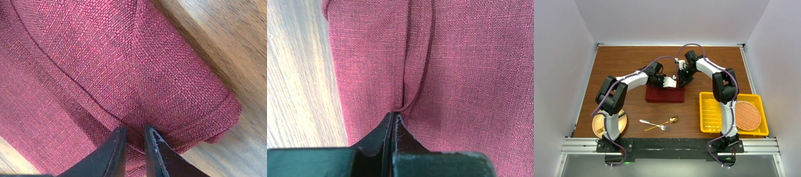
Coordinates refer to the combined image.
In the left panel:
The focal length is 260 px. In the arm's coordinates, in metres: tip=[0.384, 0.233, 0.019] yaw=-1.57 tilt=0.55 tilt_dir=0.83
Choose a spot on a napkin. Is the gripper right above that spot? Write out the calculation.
Napkin: at (85, 36)
Going straight down, the gripper lands at: (135, 131)
Error right in the picture ≈ -0.028 m
Error up in the picture ≈ 0.051 m
Picture right, in the arm's axes = (cos(yaw), sin(yaw)) = (cos(-1.57), sin(-1.57)) = (0.001, -1.000)
Picture up, in the arm's axes = (-sin(yaw), cos(yaw)) = (1.000, 0.001)
Move = error right × picture right + error up × picture up = -0.028 × (0.001, -1.000) + 0.051 × (1.000, 0.001) = (0.051, 0.028) m
Goal = tip + move = (0.384, 0.233) + (0.051, 0.028) = (0.435, 0.261) m
Length of the move = √(0.051² + 0.028²) = 0.058 m
Lined up (within 0.02 m)? 0.058 ≥ 0.02, so no
